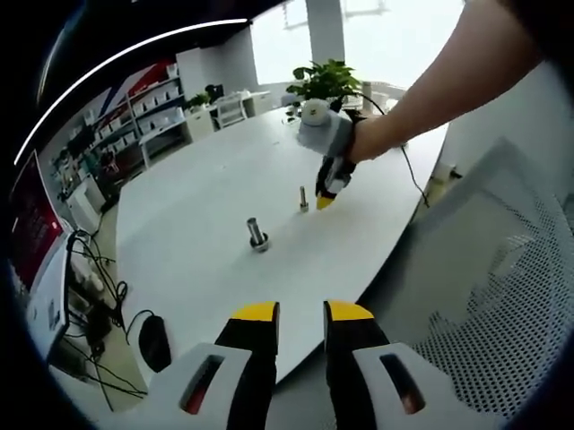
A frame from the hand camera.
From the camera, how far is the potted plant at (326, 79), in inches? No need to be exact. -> approx. 32 in
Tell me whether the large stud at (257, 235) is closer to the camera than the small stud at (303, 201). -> yes
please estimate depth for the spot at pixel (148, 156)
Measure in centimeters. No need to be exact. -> approx. 355 cm
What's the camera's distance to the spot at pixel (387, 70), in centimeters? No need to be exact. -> approx. 168 cm
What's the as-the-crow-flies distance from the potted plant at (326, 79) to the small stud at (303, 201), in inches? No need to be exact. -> approx. 33 in
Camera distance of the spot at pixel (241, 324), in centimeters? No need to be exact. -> approx. 8 cm
